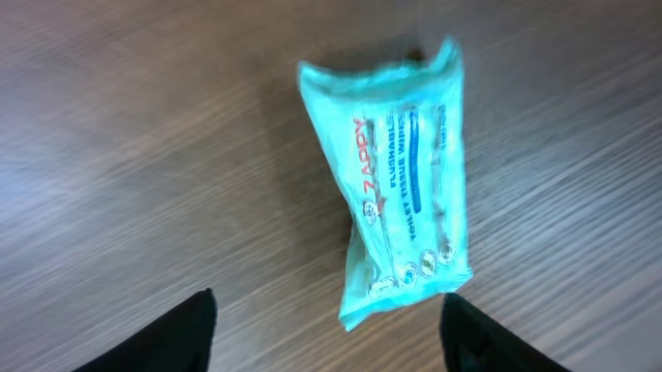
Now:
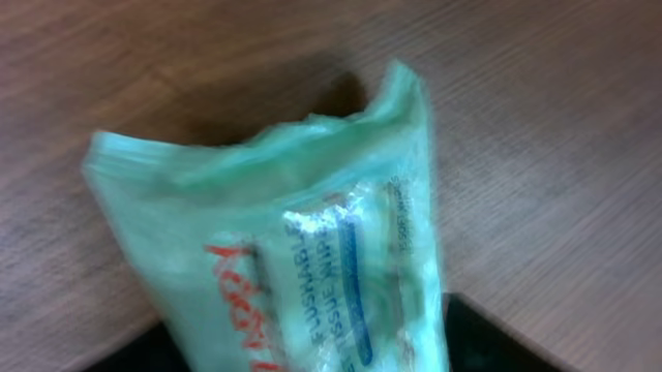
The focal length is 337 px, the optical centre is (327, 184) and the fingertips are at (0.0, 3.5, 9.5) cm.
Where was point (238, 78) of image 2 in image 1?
[357, 46]
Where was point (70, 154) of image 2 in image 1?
[279, 72]
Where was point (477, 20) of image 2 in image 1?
[502, 15]
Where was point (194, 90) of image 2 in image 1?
[335, 53]
